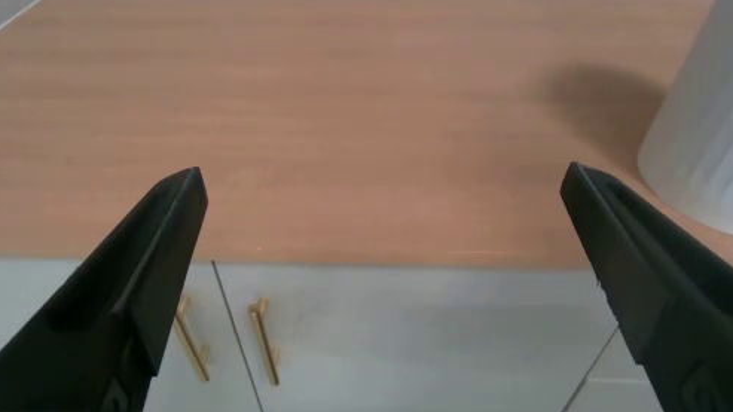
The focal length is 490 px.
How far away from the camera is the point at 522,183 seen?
479 millimetres

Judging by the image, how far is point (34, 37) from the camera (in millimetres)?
698

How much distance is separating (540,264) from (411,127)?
0.701 ft

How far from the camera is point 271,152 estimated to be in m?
0.506

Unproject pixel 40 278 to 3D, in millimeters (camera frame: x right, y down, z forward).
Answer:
(-294, 66, 424)

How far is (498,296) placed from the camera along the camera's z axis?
1.483 feet

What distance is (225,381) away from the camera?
0.610m

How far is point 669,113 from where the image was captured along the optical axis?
1.457 feet

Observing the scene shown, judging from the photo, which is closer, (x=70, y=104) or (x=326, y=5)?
(x=70, y=104)

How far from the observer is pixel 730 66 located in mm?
374

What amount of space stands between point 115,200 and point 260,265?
0.164 metres

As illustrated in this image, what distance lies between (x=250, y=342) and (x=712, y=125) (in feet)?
1.576

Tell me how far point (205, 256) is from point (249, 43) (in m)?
0.401

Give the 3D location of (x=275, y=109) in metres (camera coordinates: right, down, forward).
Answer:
(-0.107, -0.114, 0.564)

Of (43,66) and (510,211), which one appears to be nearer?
(510,211)

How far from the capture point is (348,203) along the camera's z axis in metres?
0.455

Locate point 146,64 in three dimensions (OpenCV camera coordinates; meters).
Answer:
(-0.298, -0.191, 0.641)

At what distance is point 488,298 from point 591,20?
0.544 m

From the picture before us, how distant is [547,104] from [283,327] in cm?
40.0

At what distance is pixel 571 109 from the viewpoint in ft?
1.897

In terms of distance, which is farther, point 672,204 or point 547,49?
point 547,49
